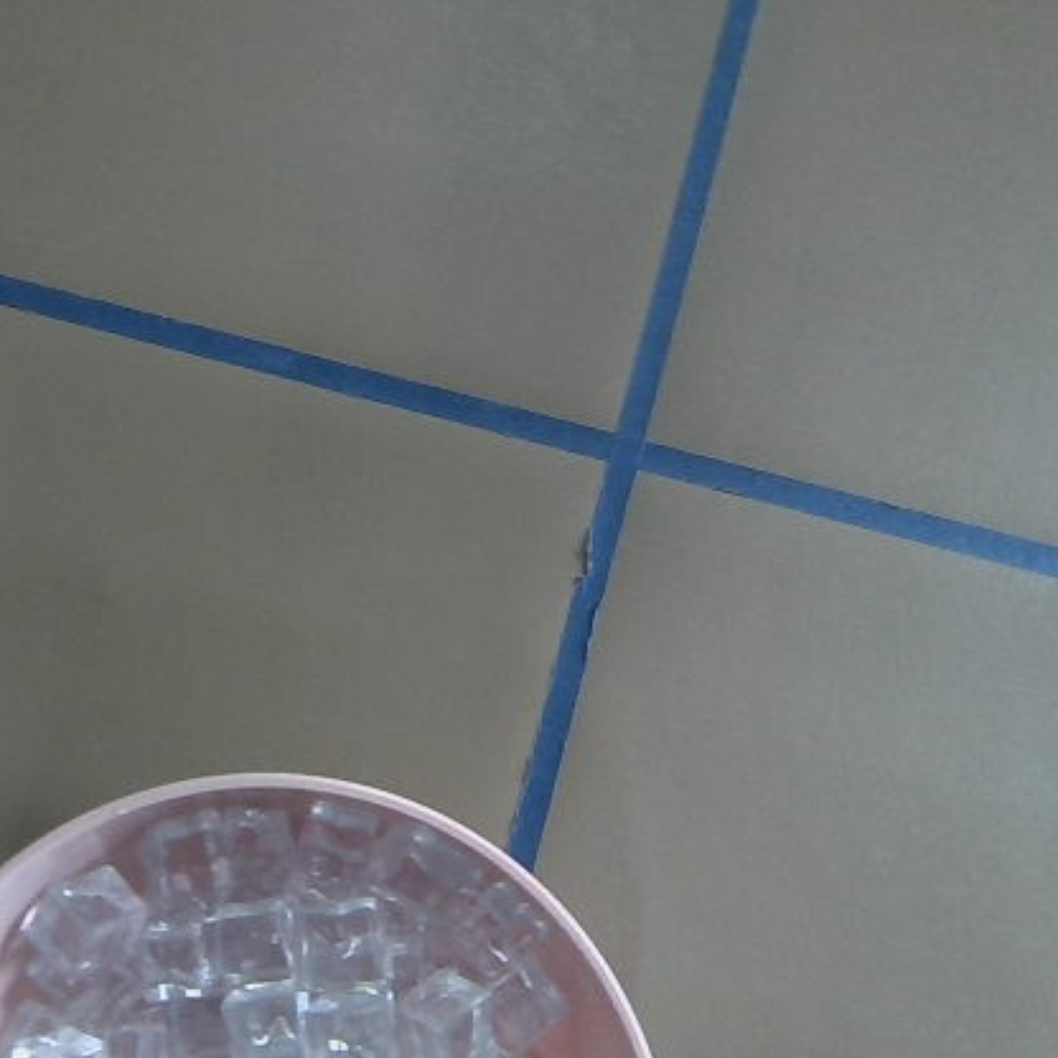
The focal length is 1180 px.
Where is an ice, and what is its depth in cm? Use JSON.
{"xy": [85, 924], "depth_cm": 32.7}
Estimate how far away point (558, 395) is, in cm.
39.9
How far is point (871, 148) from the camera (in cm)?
40.5
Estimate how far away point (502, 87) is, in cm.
40.7
